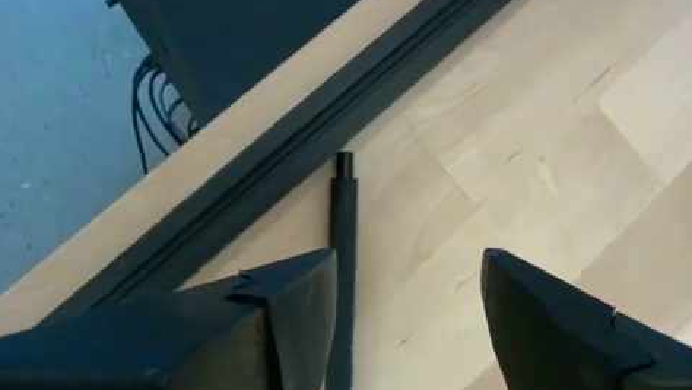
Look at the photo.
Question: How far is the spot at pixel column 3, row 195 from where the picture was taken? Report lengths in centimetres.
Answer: 94.4 centimetres

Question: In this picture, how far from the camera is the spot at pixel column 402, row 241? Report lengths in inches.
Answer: 7.0 inches

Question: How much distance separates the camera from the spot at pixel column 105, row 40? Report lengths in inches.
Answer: 38.3 inches

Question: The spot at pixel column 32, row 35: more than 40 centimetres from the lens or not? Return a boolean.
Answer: true

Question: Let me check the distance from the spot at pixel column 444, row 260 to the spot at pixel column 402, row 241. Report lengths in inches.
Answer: 0.7 inches

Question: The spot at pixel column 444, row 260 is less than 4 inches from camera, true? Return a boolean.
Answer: false

